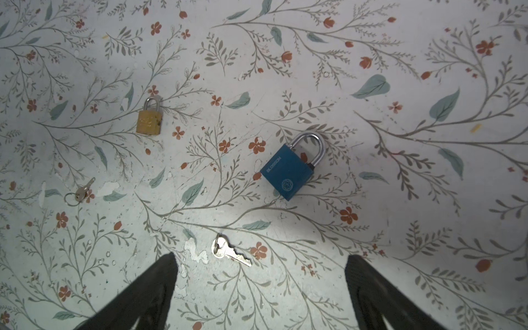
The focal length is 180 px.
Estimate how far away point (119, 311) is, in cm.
6.0
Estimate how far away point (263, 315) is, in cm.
16.9
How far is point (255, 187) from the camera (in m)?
0.18
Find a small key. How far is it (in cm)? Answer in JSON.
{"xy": [220, 248], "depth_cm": 18.4}
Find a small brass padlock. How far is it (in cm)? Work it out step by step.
Position in the image: (149, 118)
Opposite edges: (138, 114), (161, 117)
Span in pixels = sqrt((161 - 138)^2 + (117 - 114)^2) = 23 px
Real span ≈ 2.6 cm
Depth = focal length * real span / span in pixels = 180 * 2.6 / 23 = 20.3 cm
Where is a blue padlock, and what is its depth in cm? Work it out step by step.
Position in the image: (286, 172)
Opposite edges: (273, 186), (320, 135)
Span in pixels = sqrt((320 - 273)^2 + (186 - 135)^2) = 69 px
Real span ≈ 6.4 cm
Depth = focal length * real span / span in pixels = 180 * 6.4 / 69 = 16.7 cm
